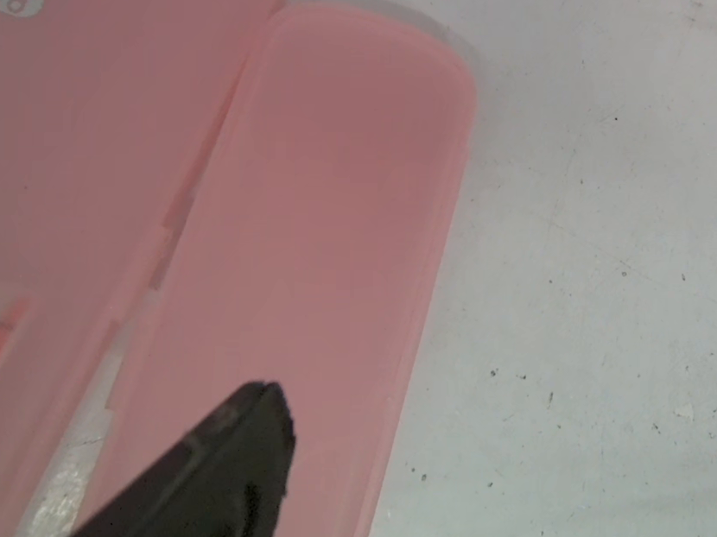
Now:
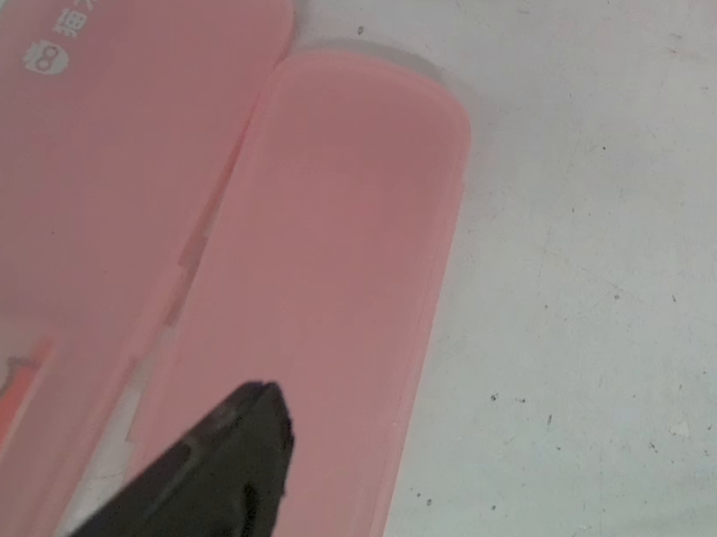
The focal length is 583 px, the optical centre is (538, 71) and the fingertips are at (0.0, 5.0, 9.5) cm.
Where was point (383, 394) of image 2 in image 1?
[379, 371]
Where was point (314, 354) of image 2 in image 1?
[307, 327]
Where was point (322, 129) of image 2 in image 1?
[318, 88]
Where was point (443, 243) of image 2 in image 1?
[445, 214]
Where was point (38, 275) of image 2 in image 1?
[10, 232]
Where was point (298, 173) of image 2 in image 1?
[292, 135]
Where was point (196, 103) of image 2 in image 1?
[183, 54]
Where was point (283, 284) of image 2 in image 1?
[276, 253]
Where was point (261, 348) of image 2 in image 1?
[252, 320]
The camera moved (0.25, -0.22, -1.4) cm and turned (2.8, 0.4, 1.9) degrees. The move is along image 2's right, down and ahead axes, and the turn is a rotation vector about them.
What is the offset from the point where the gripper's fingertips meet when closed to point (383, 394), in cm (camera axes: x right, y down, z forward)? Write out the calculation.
In image 1: (379, 371)
Lens distortion: small, but non-square pixels can throw off triangulation
Depth ~ 18.9 cm
Right of the camera ~ -5.1 cm
Down from the camera ~ 9.8 cm
Offset = (right, down, depth) - fingertips = (-5.1, 9.8, 18.9) - (0.0, 5.0, 9.5) = (-5.1, 4.8, 9.4) cm
If I closed now, would that point be between the fingertips? no
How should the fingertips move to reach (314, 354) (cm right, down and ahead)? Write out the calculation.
In image 1: (307, 327)
Lens distortion: small, but non-square pixels can throw off triangulation
Depth ~ 18.6 cm
Right of the camera ~ -7.2 cm
Down from the camera ~ 8.5 cm
Offset = (right, down, depth) - fingertips = (-7.2, 8.5, 18.6) - (0.0, 5.0, 9.5) = (-7.2, 3.5, 9.1) cm
If I closed now, would that point be between the fingertips? no
